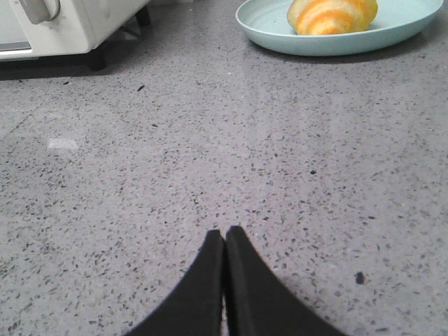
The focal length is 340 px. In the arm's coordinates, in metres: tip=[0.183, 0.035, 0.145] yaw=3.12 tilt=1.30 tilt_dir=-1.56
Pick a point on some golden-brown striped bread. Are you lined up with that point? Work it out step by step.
Golden-brown striped bread: pixel (333, 15)
Going straight down, the gripper lands at: (243, 315)
Gap right in the picture ≈ 0.100 m
Gap up in the picture ≈ 0.241 m
Picture right, in the arm's axes = (cos(yaw), sin(yaw)) = (cos(3.12), sin(3.12)) = (-1.000, 0.022)
Picture up, in the arm's axes = (-sin(yaw), cos(yaw)) = (-0.022, -1.000)
Move = gap right × picture right + gap up × picture up = 0.100 × (-1.000, 0.022) + 0.241 × (-0.022, -1.000) = (-0.105, -0.239) m
Target = tip + move = (0.183, 0.035) + (-0.105, -0.239) = (0.078, -0.204) m
Distance to move = √((-0.105)² + (-0.239)²) = 0.261 m
Lined up (within 0.02 m)? 0.261 ≥ 0.02, so no
